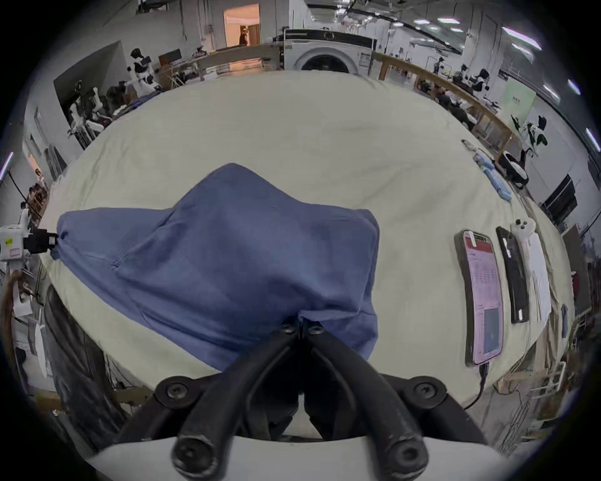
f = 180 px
- What's the distance from my viewpoint to the spot at 419,259?
A. 8 cm
B. 16 cm
C. 4 cm
D. 32 cm
- B
- Give me the range from the camera to the spot at 315,190.
A. 19 cm
B. 6 cm
C. 11 cm
- A
- Seen from the camera, which is farther off, the spot at 171,364 or the spot at 363,124?
A. the spot at 363,124
B. the spot at 171,364
- A
- What is the distance between the camera and the spot at 419,105?
A. 88 cm
B. 43 cm
- B
- how far away is the spot at 258,99 from the camera in this shot
A. 14 cm
B. 33 cm
C. 22 cm
- B
